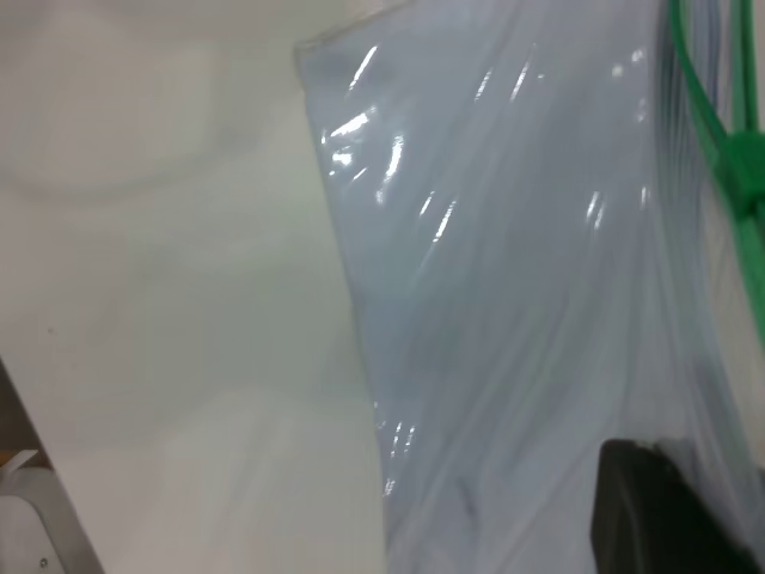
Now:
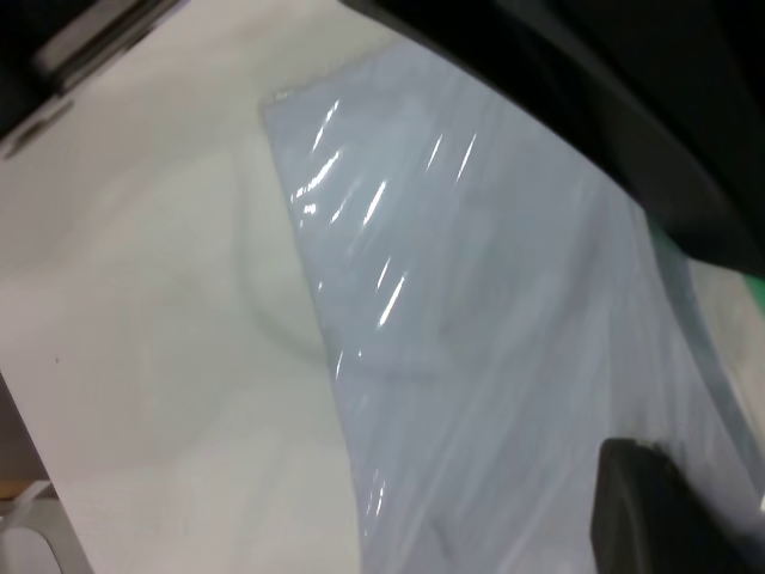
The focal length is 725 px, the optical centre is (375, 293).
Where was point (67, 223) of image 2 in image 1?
[59, 191]
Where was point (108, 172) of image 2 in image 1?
[101, 140]
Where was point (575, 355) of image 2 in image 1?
[573, 333]
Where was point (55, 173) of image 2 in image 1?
[47, 140]
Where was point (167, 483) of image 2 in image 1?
[161, 455]
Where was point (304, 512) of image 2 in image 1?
[298, 485]
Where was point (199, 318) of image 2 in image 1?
[193, 290]
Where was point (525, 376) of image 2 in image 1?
[523, 353]
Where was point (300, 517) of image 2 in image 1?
[295, 490]
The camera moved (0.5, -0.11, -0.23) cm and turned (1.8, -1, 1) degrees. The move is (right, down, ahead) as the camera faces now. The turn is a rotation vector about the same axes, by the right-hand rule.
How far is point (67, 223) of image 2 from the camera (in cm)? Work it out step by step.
Same point in image 1: (59, 191)
Lens distortion: small
With the camera's turn undone = (59, 191) rotated by (-1.8, 1, -1) degrees = (74, 220)
Shift in x = 74 - 67 = 7 px, too small to triangulate
Estimated depth ≈ 40.3 cm
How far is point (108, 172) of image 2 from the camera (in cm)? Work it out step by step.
Same point in image 1: (101, 140)
Lens distortion: small
With the camera's turn undone = (101, 140) rotated by (-1.8, 1, -1) degrees = (115, 169)
Shift in x = 115 - 108 = 7 px, too small to triangulate
Estimated depth ≈ 40.1 cm
